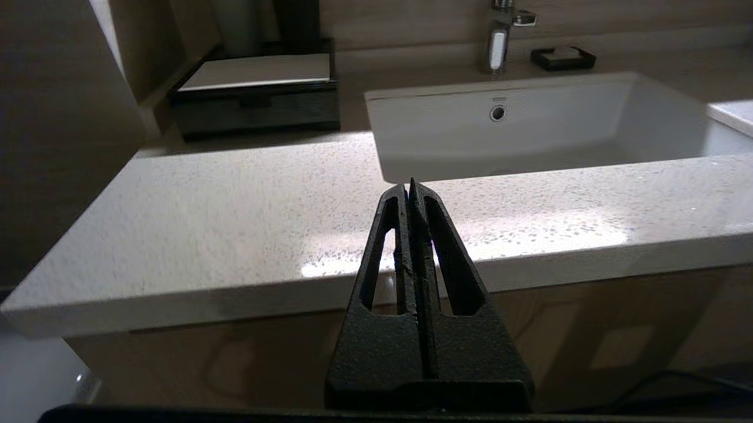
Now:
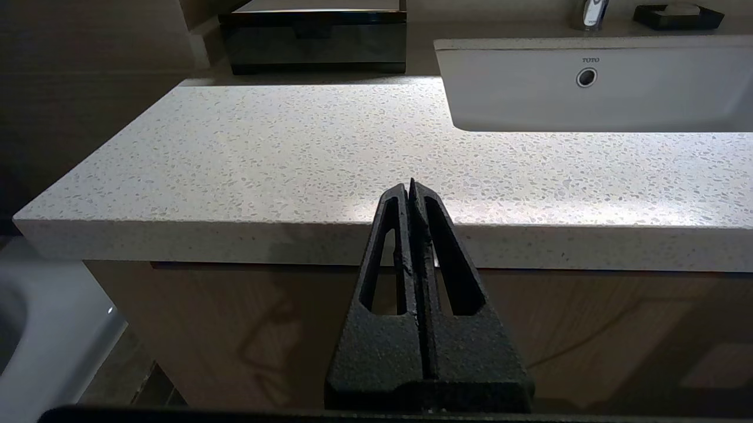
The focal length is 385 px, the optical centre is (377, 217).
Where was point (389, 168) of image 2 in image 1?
[332, 226]
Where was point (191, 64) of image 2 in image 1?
[143, 135]
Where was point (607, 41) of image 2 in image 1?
[510, 83]
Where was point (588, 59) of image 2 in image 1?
[497, 98]
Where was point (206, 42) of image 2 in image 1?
[155, 114]
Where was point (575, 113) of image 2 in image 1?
[493, 143]
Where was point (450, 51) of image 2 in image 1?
[379, 100]
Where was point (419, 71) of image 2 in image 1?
[352, 127]
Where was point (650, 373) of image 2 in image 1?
[565, 363]
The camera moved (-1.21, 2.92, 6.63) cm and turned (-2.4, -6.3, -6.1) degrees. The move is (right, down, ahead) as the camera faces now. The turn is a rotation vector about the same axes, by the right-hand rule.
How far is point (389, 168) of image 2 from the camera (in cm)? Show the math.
In image 1: (332, 226)
Lens distortion: small
With the camera's turn undone = (332, 226) rotated by (2.4, 6.3, 6.1) degrees = (375, 207)
Shift in y = 207 - 168 = 39 px
Pixels from centre = 207 - 217 = -10 px
Depth = (focal length * move down - pixels from centre * move ahead) / shift = (385 * 2.92 - (-10) * 6.63) / 39 = (1124.2 - (-66.3)) / 39 = 1190.5 / 39 = 30.5 cm
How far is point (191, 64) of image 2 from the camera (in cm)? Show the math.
In image 1: (143, 135)
Lens distortion: small
With the camera's turn undone = (143, 135) rotated by (2.4, 6.3, 6.1) degrees = (206, 102)
Shift in y = 102 - 64 = 38 px
Pixels from centre = 102 - 217 = -115 px
Depth = (focal length * move down - pixels from centre * move ahead) / shift = (385 * 2.92 - (-115) * 6.63) / 38 = (1124.2 - (-762.45)) / 38 = 1886.65 / 38 = 49.6 cm
